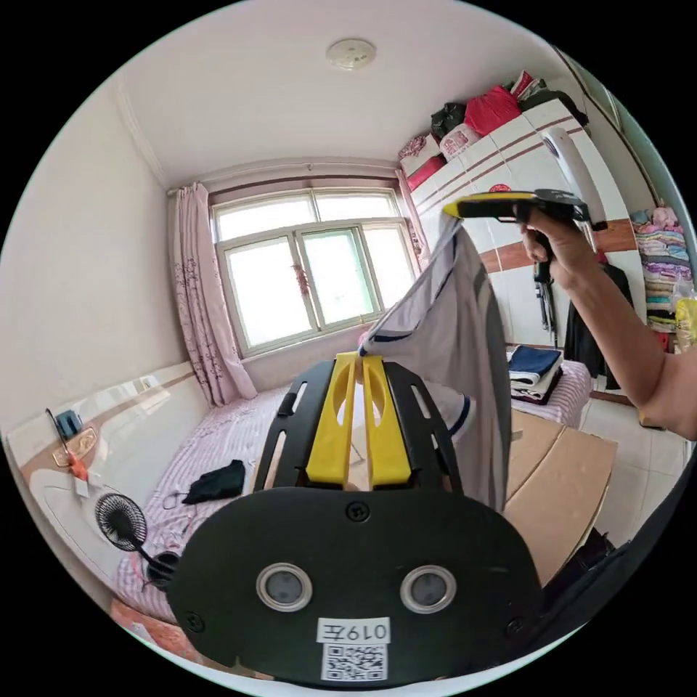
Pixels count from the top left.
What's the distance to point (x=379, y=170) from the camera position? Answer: 7.2 feet
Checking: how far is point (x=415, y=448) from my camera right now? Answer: 0.2 feet
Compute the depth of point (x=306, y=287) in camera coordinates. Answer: 7.7 feet
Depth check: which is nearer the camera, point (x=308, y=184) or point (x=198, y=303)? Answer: point (x=198, y=303)
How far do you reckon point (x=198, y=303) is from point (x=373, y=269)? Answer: 7.0 feet
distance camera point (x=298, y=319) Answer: 7.9 feet
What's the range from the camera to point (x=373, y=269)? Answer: 8.6 feet
